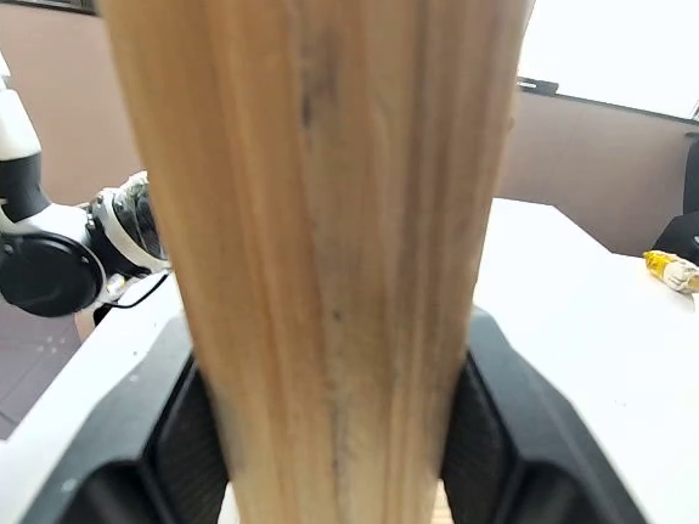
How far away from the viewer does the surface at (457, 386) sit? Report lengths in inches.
2.6
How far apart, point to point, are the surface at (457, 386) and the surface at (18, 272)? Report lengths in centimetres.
37.4
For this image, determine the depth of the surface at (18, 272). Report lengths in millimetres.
299
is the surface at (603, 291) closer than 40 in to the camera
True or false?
True
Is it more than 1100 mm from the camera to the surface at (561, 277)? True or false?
False
